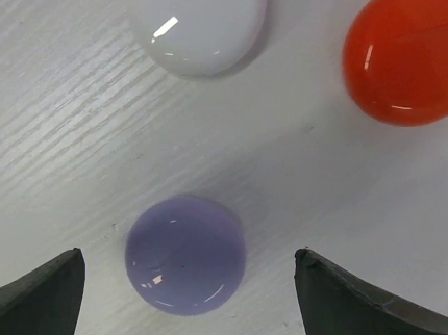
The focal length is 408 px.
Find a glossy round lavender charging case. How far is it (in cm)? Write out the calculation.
Location: (184, 254)
Endpoints: (125, 255), (245, 255)
Size in pixels = 245 - 125 = 120 px
True size: about 4.8 cm
Depth = focal length * true size / size in pixels = 408 * 4.8 / 120 = 16.3 cm
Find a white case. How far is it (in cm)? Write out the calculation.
Location: (197, 12)
Endpoints: (131, 19), (268, 19)
Size in pixels = 268 - 131 = 137 px
True size: about 4.9 cm
Depth = focal length * true size / size in pixels = 408 * 4.9 / 137 = 14.6 cm
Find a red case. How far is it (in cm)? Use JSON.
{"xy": [418, 49], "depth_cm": 13.4}
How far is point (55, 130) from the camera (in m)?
0.168
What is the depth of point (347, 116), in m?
0.159
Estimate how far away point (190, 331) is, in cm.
18.4
